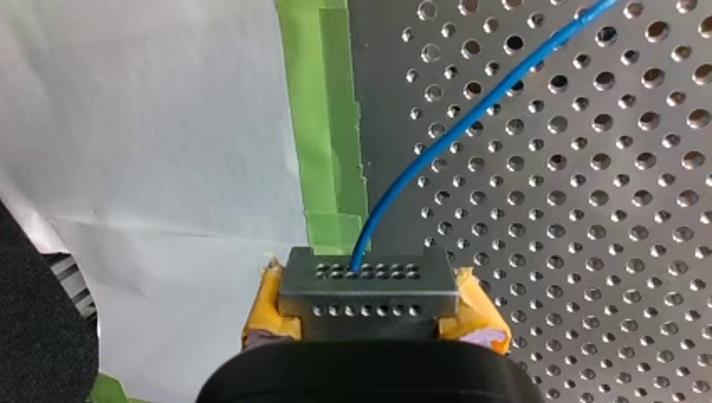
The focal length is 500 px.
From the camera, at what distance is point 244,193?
1.128 feet

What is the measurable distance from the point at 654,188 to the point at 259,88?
8.63 inches

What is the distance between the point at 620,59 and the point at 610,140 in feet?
0.126

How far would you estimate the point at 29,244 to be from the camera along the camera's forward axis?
18.57 inches

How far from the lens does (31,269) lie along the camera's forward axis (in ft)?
1.543

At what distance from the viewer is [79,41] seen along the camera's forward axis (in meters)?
0.339

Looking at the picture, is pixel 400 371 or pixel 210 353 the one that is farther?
pixel 210 353

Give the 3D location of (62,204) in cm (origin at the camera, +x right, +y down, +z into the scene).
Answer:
(-25.5, -1.0, 43.9)

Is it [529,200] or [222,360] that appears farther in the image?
[222,360]

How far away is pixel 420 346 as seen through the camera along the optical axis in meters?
0.088

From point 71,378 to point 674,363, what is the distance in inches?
19.89

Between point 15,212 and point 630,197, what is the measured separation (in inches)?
19.47

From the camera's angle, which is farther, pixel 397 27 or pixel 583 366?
pixel 583 366

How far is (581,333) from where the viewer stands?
303mm

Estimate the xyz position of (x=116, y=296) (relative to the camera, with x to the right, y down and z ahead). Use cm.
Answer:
(-22.4, 7.5, 47.1)

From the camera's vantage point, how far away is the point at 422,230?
306 millimetres

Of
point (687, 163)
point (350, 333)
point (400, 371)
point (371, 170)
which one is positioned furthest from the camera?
point (371, 170)

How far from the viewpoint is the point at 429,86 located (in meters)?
0.264

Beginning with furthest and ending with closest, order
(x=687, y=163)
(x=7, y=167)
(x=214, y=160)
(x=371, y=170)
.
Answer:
(x=7, y=167)
(x=214, y=160)
(x=371, y=170)
(x=687, y=163)

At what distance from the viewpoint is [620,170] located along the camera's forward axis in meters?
0.253

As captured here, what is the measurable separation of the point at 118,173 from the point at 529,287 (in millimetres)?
311

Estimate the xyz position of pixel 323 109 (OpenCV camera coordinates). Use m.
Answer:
(-0.020, -0.061, 0.290)
